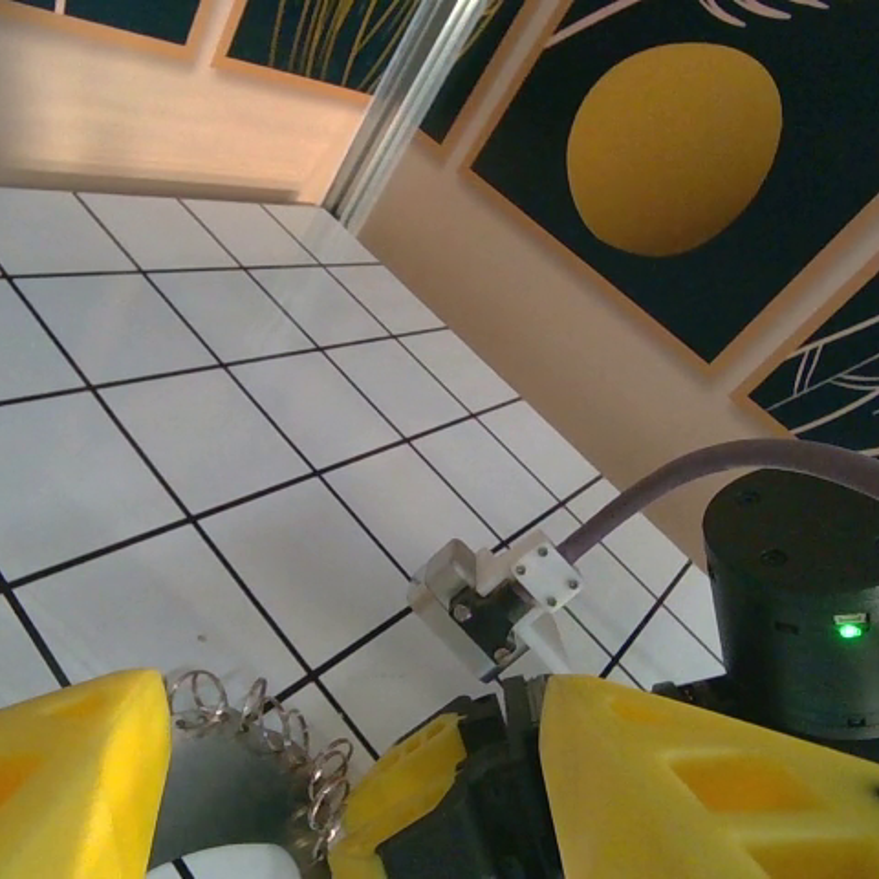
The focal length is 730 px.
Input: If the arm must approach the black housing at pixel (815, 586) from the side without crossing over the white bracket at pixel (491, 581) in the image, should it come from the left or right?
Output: right
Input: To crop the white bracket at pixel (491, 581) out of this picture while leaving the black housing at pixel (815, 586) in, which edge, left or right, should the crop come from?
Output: left
